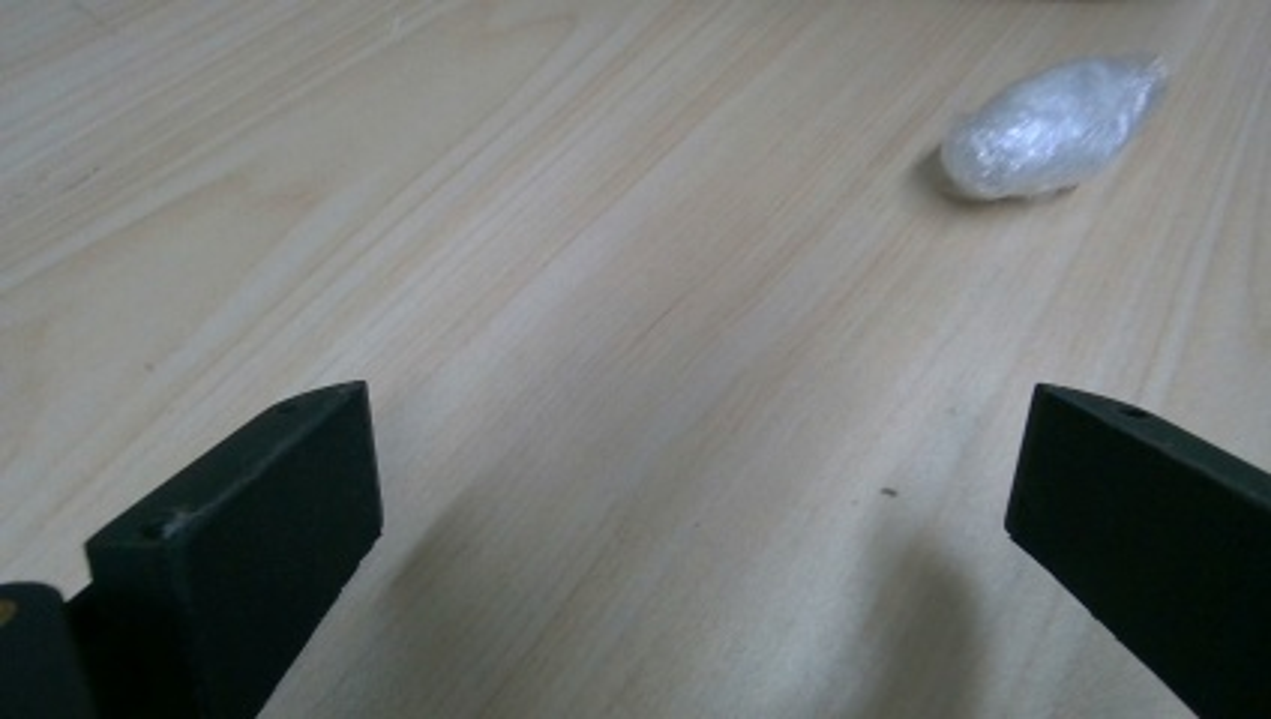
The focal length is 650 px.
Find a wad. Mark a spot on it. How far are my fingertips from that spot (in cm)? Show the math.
Where the fingertips would meet: pixel (691, 403), depth ≈ 11.4 cm
Wad: pixel (1050, 127), depth ≈ 12.9 cm
Forward = object depth - fingertip depth = 12.9 - 11.4 = 1.5 cm
Right of the fingertips ≈ 7.3 cm
Down from the fingertips ≈ -5.4 cm
Distance = sqrt(forward^2 + right^2 + down^2) = sqrt(1.5^2 + 7.3^2 + (-5.4)^2) = 9.2 cm
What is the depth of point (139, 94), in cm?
15.1
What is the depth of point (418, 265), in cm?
13.0
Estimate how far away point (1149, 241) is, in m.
0.137
